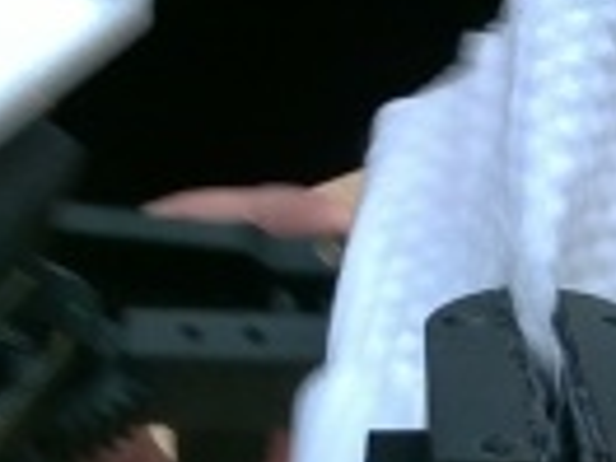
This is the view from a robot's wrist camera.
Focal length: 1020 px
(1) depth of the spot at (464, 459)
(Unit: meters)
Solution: 0.073
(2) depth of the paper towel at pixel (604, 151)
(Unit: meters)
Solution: 0.103
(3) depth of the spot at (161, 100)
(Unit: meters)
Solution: 1.005
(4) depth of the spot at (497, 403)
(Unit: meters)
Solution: 0.080
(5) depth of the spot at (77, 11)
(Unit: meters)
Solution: 0.128
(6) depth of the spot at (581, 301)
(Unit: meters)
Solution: 0.095
